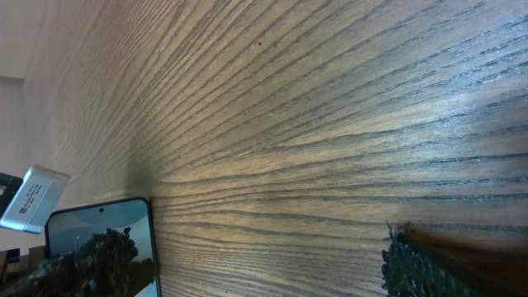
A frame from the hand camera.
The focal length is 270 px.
(1) Along the direction of approach, how far does the phone near (x=74, y=223) lie ahead of the tips?
Solution: 97 mm more.
(2) How far sideways must you move the gripper to be aligned with the phone near (x=74, y=223)?
Solution: Maybe 153 mm to the left.
